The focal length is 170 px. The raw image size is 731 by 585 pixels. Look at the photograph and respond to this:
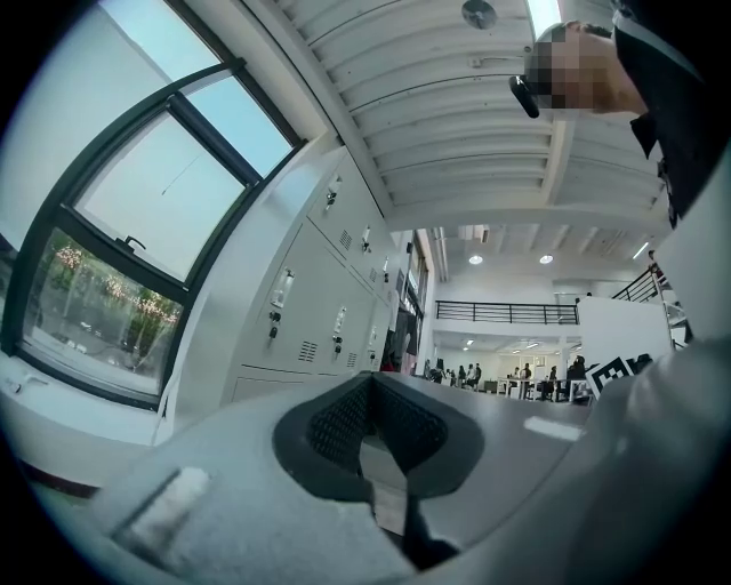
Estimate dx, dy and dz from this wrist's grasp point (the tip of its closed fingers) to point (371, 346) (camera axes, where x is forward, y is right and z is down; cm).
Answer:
(79.0, 1.3, 26.3)

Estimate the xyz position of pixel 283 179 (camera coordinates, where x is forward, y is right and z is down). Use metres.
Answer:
(0.797, -0.457, -0.589)

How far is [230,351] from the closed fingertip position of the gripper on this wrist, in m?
0.38

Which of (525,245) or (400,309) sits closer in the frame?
(400,309)

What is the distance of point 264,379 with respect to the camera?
1.211 ft

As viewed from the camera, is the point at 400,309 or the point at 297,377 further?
the point at 400,309

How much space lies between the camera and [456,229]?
5.42 m

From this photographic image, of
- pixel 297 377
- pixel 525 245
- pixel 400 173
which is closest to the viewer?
pixel 297 377

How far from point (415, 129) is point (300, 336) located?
6.124 feet

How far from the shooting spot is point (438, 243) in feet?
19.05

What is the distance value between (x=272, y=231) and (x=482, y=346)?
8060 mm

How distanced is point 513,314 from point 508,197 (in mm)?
6259

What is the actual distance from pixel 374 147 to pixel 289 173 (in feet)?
3.75

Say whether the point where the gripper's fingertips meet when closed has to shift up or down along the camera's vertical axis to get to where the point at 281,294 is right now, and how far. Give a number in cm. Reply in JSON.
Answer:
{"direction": "up", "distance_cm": 3.7}

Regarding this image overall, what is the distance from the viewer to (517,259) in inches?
232.74

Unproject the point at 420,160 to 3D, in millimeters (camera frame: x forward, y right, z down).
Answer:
(1496, 543, -1310)

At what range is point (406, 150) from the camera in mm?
1435

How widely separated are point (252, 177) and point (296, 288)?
1.01 meters

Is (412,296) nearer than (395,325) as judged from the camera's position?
No

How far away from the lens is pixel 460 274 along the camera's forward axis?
702.0 centimetres

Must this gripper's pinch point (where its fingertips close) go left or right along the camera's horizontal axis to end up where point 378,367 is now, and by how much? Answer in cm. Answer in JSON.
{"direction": "right", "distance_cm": 5.9}

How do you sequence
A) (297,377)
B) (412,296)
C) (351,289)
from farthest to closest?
(412,296), (351,289), (297,377)

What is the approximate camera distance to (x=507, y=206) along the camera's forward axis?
1423 millimetres

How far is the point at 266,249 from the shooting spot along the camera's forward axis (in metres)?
0.43

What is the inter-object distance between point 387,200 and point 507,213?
1387 millimetres

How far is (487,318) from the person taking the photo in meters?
6.19

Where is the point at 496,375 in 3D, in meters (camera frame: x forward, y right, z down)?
(5.548, 5.132, 3.499)
